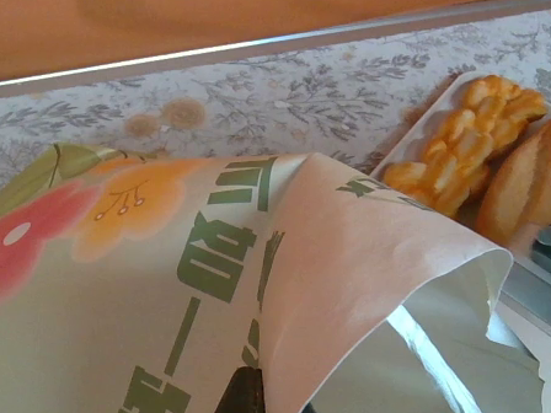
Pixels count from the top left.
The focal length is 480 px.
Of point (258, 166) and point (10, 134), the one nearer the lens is point (258, 166).
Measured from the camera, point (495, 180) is 15.3in away.
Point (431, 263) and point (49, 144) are 15.2in apart.
